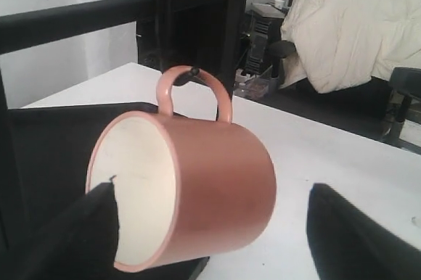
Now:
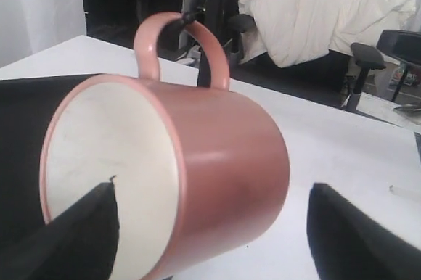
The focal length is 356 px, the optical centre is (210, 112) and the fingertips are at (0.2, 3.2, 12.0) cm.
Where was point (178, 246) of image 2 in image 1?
[174, 239]
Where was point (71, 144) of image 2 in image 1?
[109, 161]
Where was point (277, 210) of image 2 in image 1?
[264, 223]
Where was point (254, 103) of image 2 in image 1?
[250, 134]
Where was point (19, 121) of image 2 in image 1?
[73, 141]
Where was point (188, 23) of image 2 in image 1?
[195, 74]
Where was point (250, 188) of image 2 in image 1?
[236, 201]
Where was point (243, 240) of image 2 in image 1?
[235, 245]
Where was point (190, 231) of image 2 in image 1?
[184, 229]
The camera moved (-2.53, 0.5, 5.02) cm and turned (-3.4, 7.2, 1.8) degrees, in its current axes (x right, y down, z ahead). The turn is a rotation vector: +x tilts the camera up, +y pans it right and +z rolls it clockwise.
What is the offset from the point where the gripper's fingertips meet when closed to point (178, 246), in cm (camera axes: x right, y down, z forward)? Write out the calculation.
In image 1: (174, 239)
Lens distortion: small
Corrected for the turn = (174, 239) rotated by (3.4, -7.2, -1.8) degrees = (133, 220)
Shift in x = 133 - 178 = -45 px
Pixels from centre = 133 - 210 = -77 px
Depth = (focal length × move right - pixels from centre × move ahead) / shift = (356 × (-2.53) - (-77) × 5.02) / (-45) = (-900.68 - (-386.54)) / (-45) = -514.14 / (-45) = 11.4 cm
Right of the camera = (x - centre x) × depth / focal length = (178 - 210) × 11.4 / 356 = -1.0 cm
Down from the camera = (y - centre y) × depth / focal length = (246 - 112) × 11.4 / 356 = 4.3 cm
Offset = (right, down, depth) - fingertips = (-1.0, 4.3, 11.4) - (0.2, 3.2, 12.0) = (-1.2, 1.1, -0.6) cm
Between the fingers? yes
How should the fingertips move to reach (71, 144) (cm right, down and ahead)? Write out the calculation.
In image 1: (109, 161)
Lens distortion: small
Corrected for the turn = (109, 161) rotated by (3.4, -7.2, -1.8) degrees = (61, 145)
Shift in x = 61 - 71 = -10 px
Pixels from centre = 61 - 210 = -149 px
Depth = (focal length × move right - pixels from centre × move ahead) / shift = (356 × (-2.53) - (-149) × 5.02) / (-10) = (-900.68 - (-747.98)) / (-10) = -152.7 / (-10) = 15.3 cm
Right of the camera = (x - centre x) × depth / focal length = (71 - 210) × 15.3 / 356 = -6.0 cm
Down from the camera = (y - centre y) × depth / focal length = (144 - 112) × 15.3 / 356 = 1.4 cm
Offset = (right, down, depth) - fingertips = (-6.0, 1.4, 15.3) - (0.2, 3.2, 12.0) = (-6.2, -1.8, 3.3) cm
Between the fingers? no
